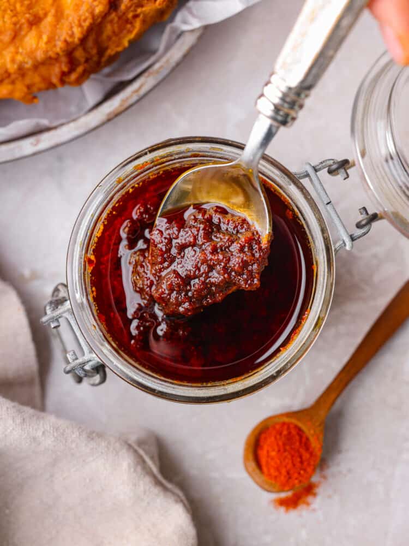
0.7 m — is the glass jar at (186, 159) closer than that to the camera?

Yep.

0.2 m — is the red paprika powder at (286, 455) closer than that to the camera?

Nope.

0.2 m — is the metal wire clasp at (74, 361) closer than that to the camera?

Nope.

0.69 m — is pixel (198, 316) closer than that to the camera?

Yep.

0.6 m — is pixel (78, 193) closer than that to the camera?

Yep.

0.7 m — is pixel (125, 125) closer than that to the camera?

Yep.

